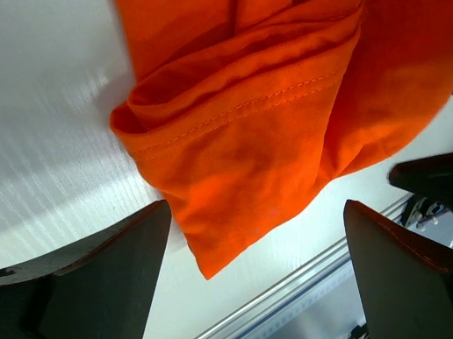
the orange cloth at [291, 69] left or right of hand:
right
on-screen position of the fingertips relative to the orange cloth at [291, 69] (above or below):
below
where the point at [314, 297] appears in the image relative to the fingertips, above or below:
below
